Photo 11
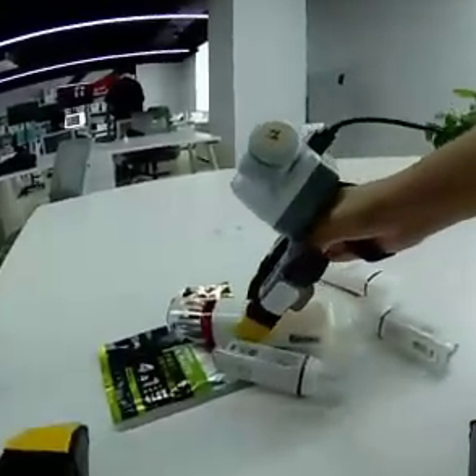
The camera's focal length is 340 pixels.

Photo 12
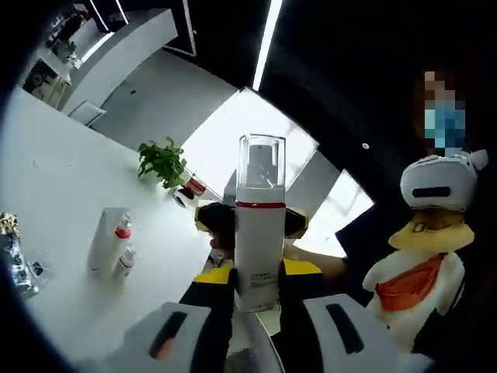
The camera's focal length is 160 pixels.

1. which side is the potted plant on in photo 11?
right
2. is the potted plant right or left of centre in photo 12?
left
